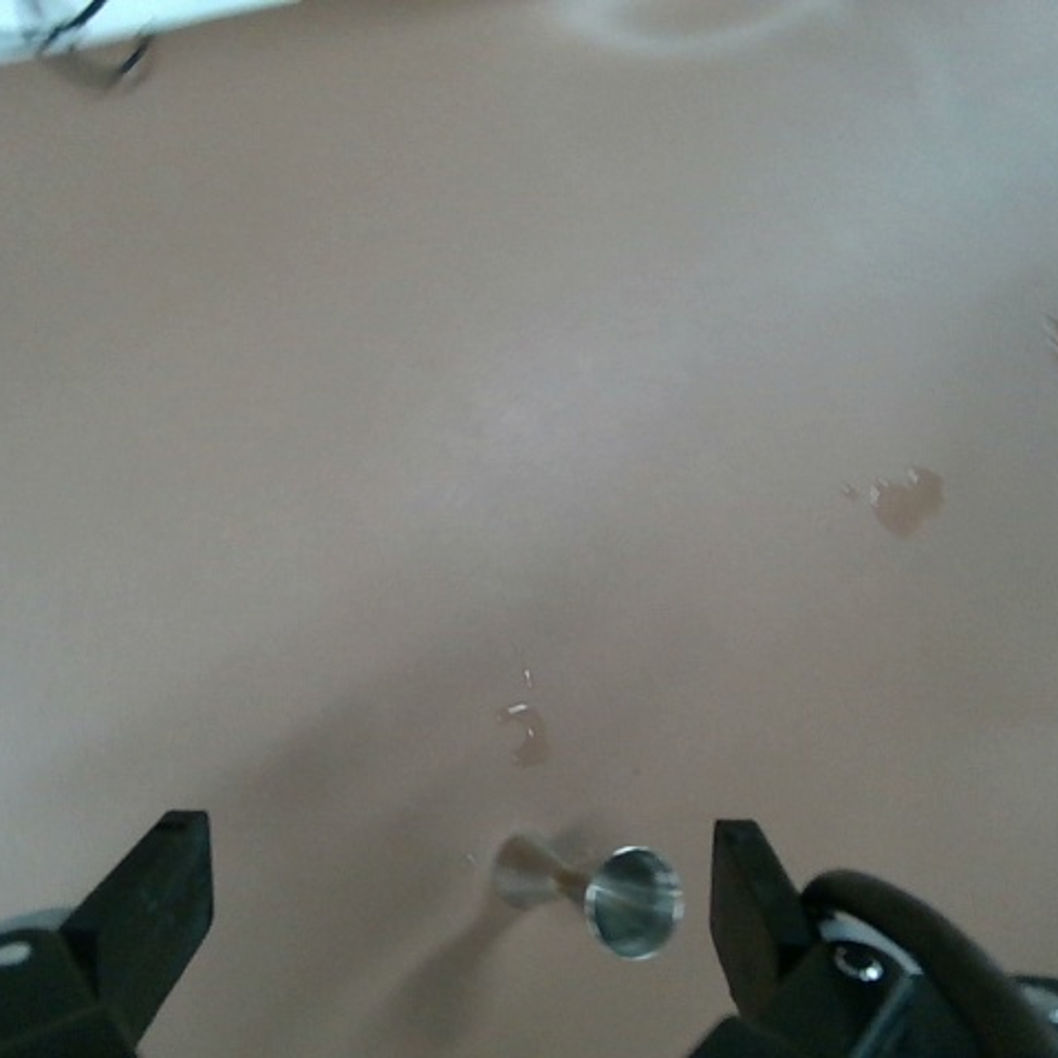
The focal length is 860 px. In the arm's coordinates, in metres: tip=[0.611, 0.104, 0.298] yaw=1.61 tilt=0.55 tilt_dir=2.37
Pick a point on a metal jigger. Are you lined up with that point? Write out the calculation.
Metal jigger: at (629, 902)
Spot straight below the gripper: (256, 814)
Gap right in the picture ~ 0.160 m
Gap up in the picture ~ -0.041 m
Picture right, in the arm's axes = (cos(yaw), sin(yaw)) = (cos(1.61), sin(1.61)) = (-0.039, 0.999)
Picture up, in the arm's axes = (-sin(yaw), cos(yaw)) = (-0.999, -0.039)
Move = gap right * picture right + gap up * picture up = 0.160 * (-0.039, 0.999) + (-0.041) * (-0.999, -0.039) = (0.035, 0.161) m
Target = tip + move = (0.611, 0.104) + (0.035, 0.161) = (0.646, 0.265) m
Length of the move = sqrt(0.035**2 + 0.161**2) = 0.165 m
Lined up (within 0.02 m)? 0.165 >= 0.02, so no
